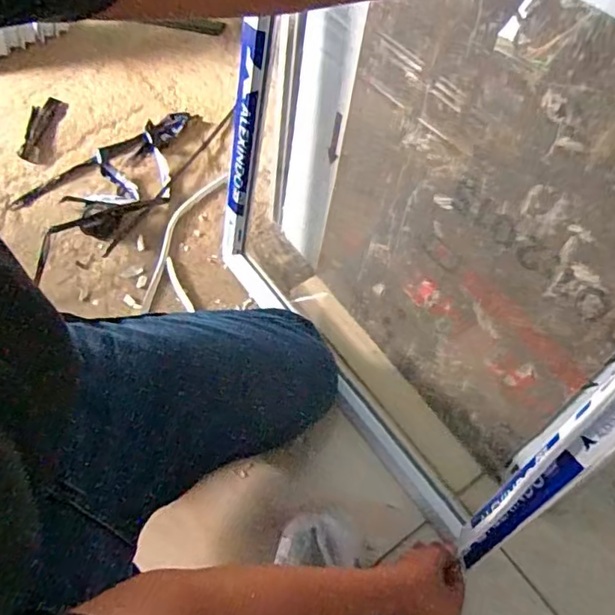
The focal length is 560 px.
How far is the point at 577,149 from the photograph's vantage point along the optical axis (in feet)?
1.52

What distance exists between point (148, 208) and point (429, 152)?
599 millimetres

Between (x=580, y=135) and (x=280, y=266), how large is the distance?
60.5 centimetres

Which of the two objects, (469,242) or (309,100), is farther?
(309,100)

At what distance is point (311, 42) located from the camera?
0.72m

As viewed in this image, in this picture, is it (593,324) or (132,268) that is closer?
(593,324)

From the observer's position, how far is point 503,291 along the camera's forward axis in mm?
602

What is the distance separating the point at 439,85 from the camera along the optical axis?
21.88 inches

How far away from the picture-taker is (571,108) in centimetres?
45.5

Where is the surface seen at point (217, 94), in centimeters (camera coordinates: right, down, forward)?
(-19.5, -46.0, 120.0)

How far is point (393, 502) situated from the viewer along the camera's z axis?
28.77 inches

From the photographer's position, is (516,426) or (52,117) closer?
(516,426)

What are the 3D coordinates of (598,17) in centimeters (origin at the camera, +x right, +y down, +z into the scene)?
(21.8, -21.7, 41.1)

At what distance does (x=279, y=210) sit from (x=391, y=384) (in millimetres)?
366

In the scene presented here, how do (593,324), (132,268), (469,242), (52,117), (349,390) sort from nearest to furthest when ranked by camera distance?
1. (593,324)
2. (469,242)
3. (349,390)
4. (132,268)
5. (52,117)

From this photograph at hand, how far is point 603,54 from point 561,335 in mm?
265

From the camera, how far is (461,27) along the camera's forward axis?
50.5 cm

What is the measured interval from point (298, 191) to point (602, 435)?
0.60m

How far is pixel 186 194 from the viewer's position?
107.1 cm

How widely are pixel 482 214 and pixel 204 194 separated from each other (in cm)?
60.9

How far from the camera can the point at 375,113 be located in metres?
0.65

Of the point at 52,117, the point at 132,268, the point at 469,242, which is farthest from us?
the point at 52,117

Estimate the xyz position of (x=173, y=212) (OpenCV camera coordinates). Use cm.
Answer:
(-24.5, -17.4, 102.9)
